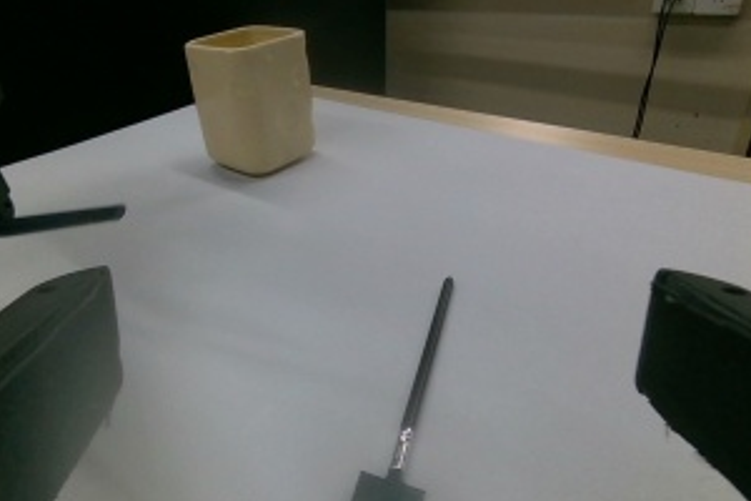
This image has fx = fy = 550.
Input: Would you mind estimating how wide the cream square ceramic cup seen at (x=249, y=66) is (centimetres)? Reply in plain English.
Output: Measured across, the cream square ceramic cup seen at (x=249, y=66) comes to 9.7 centimetres.
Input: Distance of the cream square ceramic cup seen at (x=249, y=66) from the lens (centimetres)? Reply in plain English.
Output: The z-distance from the camera to the cream square ceramic cup seen at (x=249, y=66) is 42.3 centimetres.
